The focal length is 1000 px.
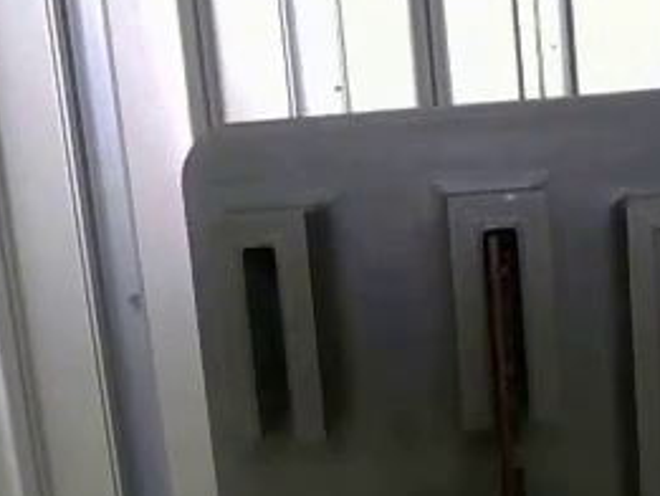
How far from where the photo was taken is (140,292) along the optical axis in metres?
0.185

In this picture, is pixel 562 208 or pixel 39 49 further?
pixel 39 49

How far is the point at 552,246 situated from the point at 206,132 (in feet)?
0.199

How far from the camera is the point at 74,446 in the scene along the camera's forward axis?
18.7cm

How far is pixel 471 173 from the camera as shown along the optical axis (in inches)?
6.46

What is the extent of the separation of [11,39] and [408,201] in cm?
7.5

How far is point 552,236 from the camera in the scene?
0.162 meters

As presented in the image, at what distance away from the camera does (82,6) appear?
0.597ft

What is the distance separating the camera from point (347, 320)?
0.169 m

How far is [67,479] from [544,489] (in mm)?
87

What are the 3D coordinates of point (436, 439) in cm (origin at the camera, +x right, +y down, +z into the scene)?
(1.8, 3.3, 16.9)

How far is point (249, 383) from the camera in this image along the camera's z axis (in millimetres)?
157

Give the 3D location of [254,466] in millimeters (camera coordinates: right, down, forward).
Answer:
(-13, 38, 175)

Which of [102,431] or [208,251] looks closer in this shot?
[208,251]

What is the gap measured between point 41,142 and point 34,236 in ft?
0.054

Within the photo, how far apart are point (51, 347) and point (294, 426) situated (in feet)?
0.184

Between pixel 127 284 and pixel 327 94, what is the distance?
49 millimetres

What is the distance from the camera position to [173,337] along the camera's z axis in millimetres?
183

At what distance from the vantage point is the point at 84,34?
182 mm

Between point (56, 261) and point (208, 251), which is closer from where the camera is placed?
point (208, 251)

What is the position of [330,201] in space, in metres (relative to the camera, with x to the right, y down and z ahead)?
(0.000, -0.008, 0.167)
